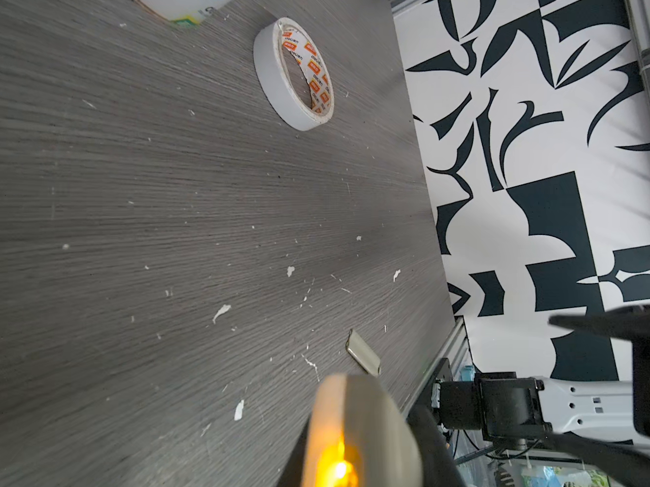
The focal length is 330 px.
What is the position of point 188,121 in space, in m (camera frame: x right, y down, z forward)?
(-0.089, -0.076, 0.233)

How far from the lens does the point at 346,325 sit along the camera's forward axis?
34.9 cm

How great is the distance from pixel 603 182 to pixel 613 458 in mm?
651

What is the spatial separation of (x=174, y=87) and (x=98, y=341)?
0.15 metres

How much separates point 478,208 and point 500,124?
0.588 ft

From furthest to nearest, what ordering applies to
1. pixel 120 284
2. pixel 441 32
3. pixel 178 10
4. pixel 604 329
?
pixel 441 32 → pixel 178 10 → pixel 120 284 → pixel 604 329

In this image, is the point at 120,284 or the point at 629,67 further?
the point at 629,67

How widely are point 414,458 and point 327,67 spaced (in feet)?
1.43

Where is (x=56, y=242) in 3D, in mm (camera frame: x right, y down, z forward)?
(-118, 0, 165)

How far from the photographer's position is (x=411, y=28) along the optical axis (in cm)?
77.9

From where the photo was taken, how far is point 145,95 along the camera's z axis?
21.2 centimetres

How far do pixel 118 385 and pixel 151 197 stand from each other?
0.09 m

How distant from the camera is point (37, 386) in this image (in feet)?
0.50

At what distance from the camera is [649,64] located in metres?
0.52

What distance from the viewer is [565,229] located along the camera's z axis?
0.63 m

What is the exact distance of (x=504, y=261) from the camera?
2.308 feet

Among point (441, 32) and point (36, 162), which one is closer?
point (36, 162)

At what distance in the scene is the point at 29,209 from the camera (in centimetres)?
16.0

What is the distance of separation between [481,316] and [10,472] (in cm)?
78.1

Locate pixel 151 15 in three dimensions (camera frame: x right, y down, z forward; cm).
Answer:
(-10.8, -13.6, 22.5)

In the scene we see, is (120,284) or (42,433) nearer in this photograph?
(42,433)

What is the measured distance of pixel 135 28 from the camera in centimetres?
21.5

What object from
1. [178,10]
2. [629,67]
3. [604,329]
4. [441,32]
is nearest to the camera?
[604,329]
